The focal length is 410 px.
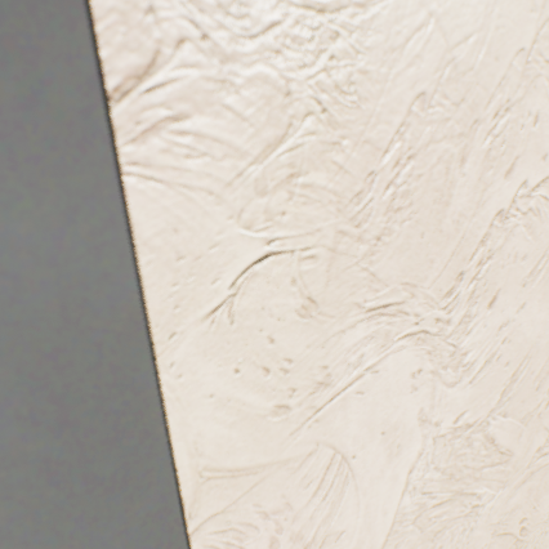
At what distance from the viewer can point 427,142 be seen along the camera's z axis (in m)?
0.46

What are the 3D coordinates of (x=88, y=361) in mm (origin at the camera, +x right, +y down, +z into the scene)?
(-137, 64, 290)

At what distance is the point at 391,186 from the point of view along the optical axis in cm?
45

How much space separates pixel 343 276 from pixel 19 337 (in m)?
0.31

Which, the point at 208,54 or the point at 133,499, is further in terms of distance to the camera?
the point at 133,499

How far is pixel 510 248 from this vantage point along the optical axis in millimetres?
611

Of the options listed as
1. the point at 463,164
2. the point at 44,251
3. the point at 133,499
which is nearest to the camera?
the point at 44,251

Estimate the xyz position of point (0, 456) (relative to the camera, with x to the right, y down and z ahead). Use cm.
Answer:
(-19, 13, 27)

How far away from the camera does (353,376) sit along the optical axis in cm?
51

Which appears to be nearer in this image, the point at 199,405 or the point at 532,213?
the point at 199,405

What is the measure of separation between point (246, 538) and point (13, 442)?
0.33 metres

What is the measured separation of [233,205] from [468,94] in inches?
12.0

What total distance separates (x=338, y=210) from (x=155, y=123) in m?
0.20

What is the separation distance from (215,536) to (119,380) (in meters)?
0.27

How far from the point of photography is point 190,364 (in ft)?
1.23

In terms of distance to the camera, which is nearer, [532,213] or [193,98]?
[193,98]

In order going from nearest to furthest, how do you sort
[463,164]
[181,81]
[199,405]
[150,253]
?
[181,81] → [150,253] → [199,405] → [463,164]

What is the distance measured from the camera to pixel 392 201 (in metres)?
0.46

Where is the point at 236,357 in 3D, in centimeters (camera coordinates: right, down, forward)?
(-4, 8, 40)

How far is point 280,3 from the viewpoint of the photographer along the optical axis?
1.07 ft

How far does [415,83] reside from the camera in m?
0.43

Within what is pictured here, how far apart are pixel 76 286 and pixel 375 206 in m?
0.31

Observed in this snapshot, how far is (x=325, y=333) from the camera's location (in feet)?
1.51
